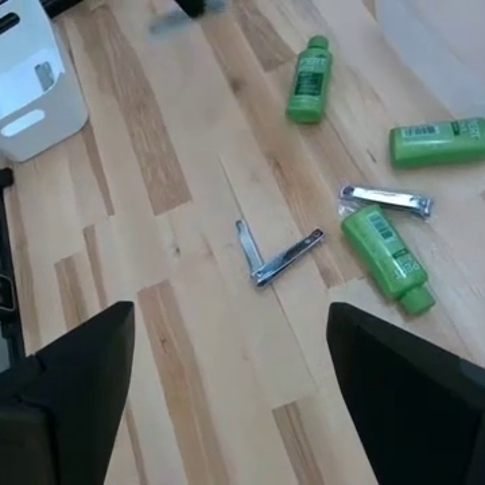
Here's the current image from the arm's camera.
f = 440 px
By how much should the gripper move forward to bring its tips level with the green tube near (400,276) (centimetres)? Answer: roughly 23.1 centimetres
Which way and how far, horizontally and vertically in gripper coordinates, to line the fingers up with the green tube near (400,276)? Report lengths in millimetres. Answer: 161 millimetres right, 94 millimetres down
